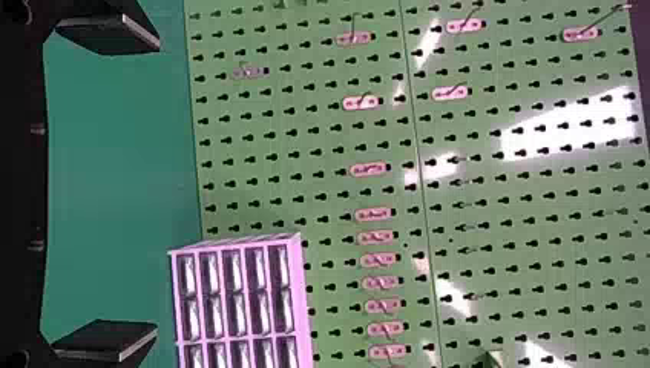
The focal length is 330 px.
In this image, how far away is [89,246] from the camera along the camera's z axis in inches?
16.34

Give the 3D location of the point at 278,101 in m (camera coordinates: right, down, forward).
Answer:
(-0.103, -0.191, 0.747)

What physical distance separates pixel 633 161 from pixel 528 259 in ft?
1.02

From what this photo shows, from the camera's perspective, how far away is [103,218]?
1.451 ft

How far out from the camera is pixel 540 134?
28.34 inches

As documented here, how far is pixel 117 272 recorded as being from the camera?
457 millimetres

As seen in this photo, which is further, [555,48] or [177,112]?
[555,48]

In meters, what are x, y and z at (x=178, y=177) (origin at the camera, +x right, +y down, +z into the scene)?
(-0.290, -0.018, 0.657)

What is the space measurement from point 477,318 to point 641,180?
0.46 m

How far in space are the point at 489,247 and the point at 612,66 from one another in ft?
1.57

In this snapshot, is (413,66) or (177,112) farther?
(413,66)

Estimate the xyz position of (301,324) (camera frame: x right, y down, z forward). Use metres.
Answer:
(-0.043, 0.259, 0.619)

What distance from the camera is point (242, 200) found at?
29.12 inches

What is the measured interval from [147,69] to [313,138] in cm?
34.5

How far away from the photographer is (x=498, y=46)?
2.402 feet

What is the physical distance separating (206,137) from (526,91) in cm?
72.2

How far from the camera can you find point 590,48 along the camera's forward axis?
28.49 inches

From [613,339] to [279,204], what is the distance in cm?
77.0

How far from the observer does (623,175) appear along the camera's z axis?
0.71 m

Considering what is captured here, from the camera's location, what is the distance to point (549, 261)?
0.71 metres

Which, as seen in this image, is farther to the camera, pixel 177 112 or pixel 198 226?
pixel 198 226
